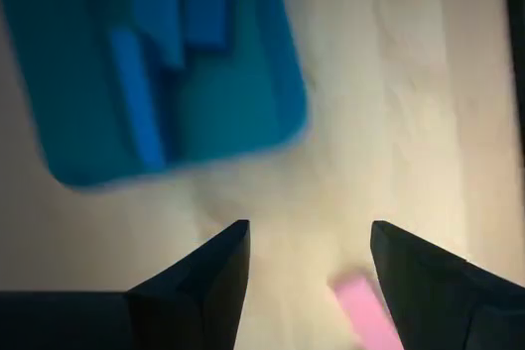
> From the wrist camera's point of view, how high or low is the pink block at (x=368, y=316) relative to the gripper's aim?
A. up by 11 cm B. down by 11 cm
B
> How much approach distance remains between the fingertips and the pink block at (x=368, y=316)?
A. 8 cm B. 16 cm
A
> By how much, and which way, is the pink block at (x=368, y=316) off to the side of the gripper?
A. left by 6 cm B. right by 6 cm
B
